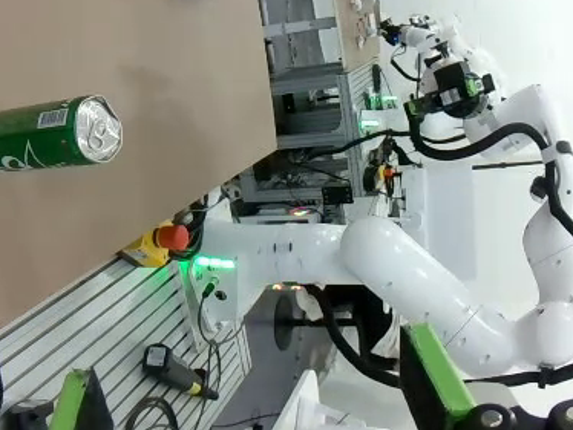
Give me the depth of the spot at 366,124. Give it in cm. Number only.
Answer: 268.8
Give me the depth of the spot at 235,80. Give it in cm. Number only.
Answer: 90.6
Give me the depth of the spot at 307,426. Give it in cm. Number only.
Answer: 130.1
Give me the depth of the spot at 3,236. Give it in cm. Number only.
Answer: 44.8
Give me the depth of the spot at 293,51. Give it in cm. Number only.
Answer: 379.0
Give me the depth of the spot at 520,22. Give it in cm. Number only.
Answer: 384.1
